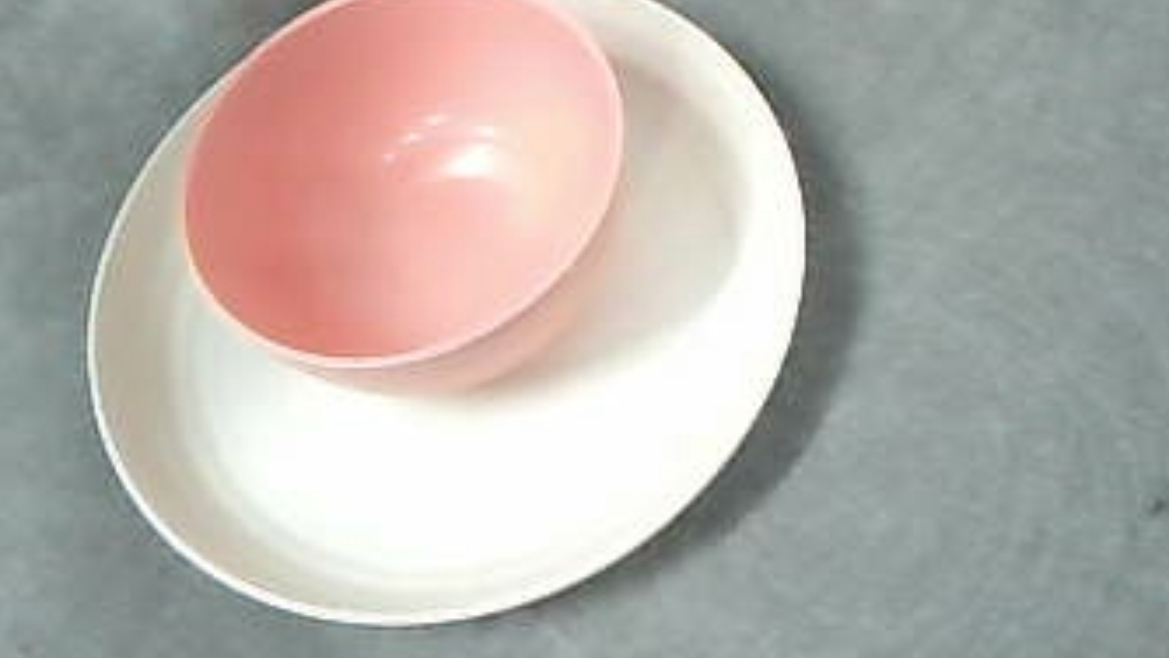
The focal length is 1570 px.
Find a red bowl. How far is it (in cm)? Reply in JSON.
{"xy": [400, 176], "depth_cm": 45.6}
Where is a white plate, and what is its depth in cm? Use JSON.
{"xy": [666, 309], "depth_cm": 42.5}
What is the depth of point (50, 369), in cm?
47.7
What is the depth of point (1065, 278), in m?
0.41
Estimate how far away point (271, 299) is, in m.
0.42
